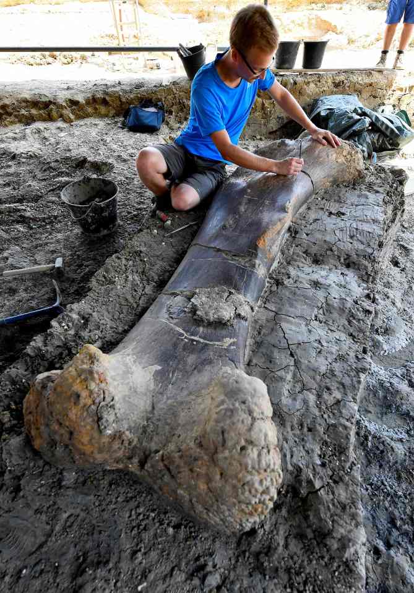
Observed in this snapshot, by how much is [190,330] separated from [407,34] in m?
6.46

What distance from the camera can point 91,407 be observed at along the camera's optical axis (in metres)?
1.05

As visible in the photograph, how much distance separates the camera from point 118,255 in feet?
6.64

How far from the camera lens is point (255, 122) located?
4625 millimetres

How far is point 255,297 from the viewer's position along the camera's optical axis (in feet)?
5.64

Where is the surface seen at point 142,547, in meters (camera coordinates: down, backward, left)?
(0.71, -1.01, 0.18)

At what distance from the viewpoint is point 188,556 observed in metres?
1.00

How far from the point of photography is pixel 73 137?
3.96 m

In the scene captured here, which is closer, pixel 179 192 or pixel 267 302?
pixel 267 302

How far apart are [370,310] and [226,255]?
2.56ft

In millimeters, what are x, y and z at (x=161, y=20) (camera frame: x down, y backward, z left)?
(-9541, -12227, 1562)

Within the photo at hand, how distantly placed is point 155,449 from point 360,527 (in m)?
0.65

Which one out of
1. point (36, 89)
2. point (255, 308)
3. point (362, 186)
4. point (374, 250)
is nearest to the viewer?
point (255, 308)

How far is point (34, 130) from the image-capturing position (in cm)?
411

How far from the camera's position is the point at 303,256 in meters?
2.13

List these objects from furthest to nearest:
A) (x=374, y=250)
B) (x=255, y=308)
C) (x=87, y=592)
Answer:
(x=374, y=250) → (x=255, y=308) → (x=87, y=592)

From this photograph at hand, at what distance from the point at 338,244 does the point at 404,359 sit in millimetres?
759

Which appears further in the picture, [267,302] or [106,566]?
[267,302]

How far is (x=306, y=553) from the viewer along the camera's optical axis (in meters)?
1.03

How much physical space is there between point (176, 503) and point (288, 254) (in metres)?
1.51

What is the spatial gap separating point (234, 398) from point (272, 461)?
19 cm

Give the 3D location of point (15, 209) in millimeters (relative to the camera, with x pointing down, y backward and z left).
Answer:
(-705, -2879, 1562)

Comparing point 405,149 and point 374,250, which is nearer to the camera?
point 374,250
